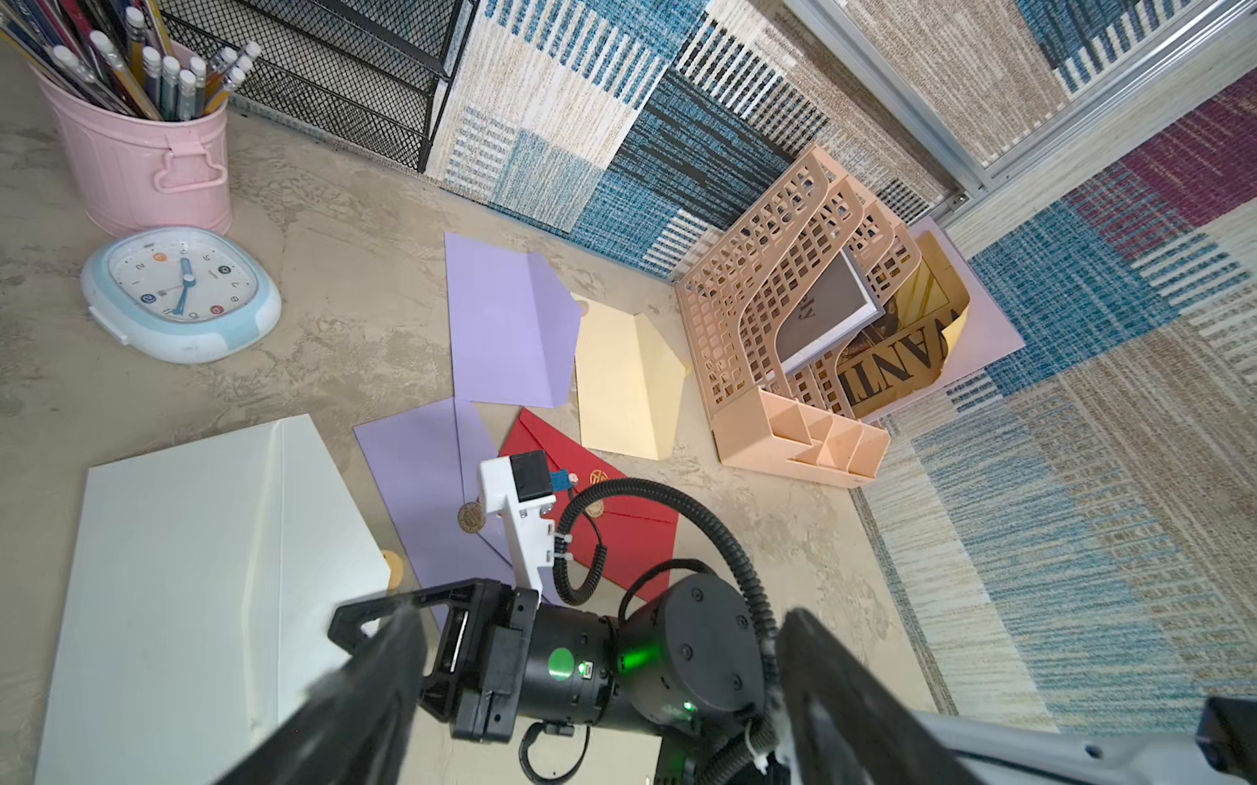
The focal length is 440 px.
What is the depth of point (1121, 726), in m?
0.52
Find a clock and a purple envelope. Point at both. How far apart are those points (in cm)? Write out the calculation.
Clock: pixel (181, 296), depth ≈ 31.4 cm
Purple envelope: pixel (512, 306), depth ≈ 53.5 cm
Difference across the image ≈ 19.3 cm
Depth difference = 53.5 - 31.4 = 22.1 cm
Distance = √(difference across the image² + depth difference²) = √(19.3² + 22.1²) = 29.3 cm
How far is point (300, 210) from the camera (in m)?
0.44
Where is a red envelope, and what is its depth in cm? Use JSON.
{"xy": [635, 521], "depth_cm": 47.8}
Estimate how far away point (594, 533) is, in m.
0.44
